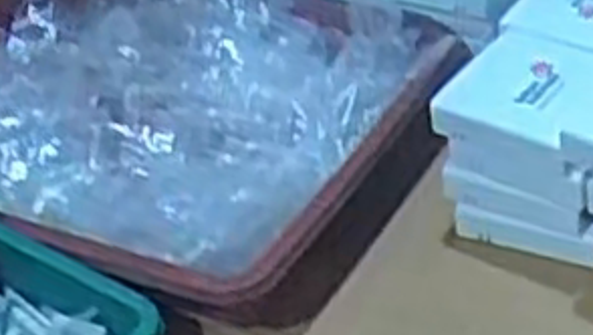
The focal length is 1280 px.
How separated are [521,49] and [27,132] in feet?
0.947

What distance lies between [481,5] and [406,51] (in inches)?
2.24

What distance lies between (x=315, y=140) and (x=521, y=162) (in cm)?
13.4

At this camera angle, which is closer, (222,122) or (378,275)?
(378,275)

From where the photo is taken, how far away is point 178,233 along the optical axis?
0.704 m

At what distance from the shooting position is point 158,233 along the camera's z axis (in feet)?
2.398

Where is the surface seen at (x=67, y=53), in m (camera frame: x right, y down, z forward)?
(-0.144, -0.073, 0.831)

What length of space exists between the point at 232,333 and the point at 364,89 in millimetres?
170

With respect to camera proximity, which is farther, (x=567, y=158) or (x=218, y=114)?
(x=218, y=114)

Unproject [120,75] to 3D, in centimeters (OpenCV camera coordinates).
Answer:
(-11.1, -5.9, 83.3)

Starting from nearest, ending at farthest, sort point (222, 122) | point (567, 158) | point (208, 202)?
point (567, 158)
point (208, 202)
point (222, 122)

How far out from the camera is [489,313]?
26.41 inches

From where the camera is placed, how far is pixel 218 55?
2.695ft

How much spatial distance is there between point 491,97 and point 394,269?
0.108 metres

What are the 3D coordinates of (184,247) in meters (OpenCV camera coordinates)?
(-0.059, 0.042, 0.696)

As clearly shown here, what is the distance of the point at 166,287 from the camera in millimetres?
663

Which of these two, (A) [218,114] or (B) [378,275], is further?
(A) [218,114]

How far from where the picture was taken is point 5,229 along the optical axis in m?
0.689

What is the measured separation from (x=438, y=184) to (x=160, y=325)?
16.7 cm

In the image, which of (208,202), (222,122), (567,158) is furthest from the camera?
(222,122)

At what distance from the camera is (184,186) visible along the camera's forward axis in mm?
722

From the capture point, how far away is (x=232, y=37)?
0.823 meters

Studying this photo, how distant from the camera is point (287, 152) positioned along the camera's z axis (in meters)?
0.739
